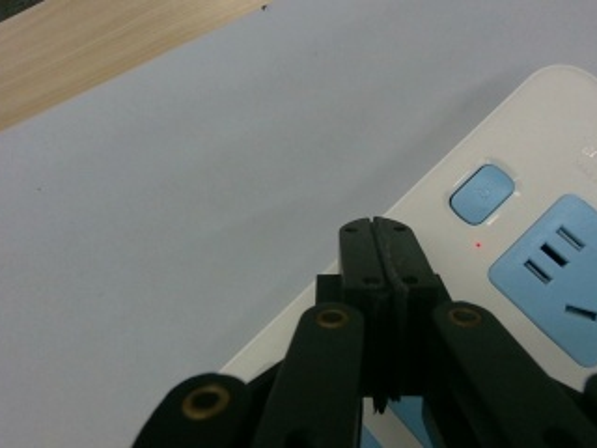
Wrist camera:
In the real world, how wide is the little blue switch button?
1.1 centimeters
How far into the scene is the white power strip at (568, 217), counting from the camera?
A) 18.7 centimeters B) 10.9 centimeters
B) 10.9 centimeters
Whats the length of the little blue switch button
1.7 centimeters
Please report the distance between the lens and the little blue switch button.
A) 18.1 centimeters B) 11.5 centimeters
B) 11.5 centimeters
